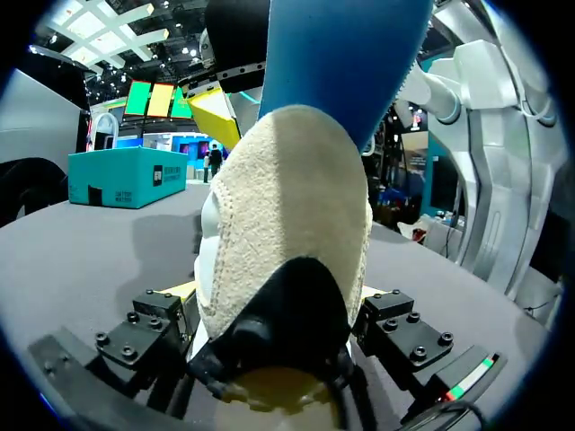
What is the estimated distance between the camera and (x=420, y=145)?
2.529 metres

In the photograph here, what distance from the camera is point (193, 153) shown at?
4.360 m

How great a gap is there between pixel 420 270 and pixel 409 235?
7.060 feet

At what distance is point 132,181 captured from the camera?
32.0 centimetres

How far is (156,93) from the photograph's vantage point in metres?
3.889

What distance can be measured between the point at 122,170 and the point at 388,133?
137.22 inches

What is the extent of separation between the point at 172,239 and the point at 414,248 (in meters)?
0.425

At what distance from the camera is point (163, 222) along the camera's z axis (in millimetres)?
289

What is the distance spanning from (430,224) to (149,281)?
4.162 ft

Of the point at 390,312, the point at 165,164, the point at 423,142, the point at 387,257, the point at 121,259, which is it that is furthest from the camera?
the point at 423,142

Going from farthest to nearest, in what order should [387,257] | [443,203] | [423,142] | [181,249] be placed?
1. [423,142]
2. [443,203]
3. [387,257]
4. [181,249]

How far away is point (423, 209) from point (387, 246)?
2.166 m

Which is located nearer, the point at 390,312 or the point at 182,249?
the point at 390,312

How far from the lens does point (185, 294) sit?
0.077m

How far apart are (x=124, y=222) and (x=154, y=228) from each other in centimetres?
7.7

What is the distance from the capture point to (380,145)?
95.37 inches

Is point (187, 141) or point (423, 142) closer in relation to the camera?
point (423, 142)

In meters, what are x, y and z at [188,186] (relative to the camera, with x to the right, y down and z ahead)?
(-0.426, -0.131, 0.787)

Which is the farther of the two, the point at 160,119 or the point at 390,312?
the point at 160,119

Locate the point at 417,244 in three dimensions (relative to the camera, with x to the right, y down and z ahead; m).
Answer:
(0.294, 0.064, 0.334)

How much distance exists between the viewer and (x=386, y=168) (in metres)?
2.598

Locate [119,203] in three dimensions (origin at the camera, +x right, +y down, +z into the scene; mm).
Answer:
(-374, -27, 321)

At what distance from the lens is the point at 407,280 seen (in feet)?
0.611
